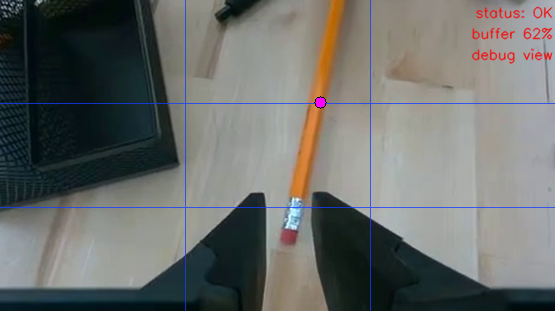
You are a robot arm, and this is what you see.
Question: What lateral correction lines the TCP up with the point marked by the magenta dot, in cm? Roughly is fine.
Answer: 2 right

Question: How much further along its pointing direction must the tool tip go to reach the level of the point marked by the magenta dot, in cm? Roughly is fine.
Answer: 9

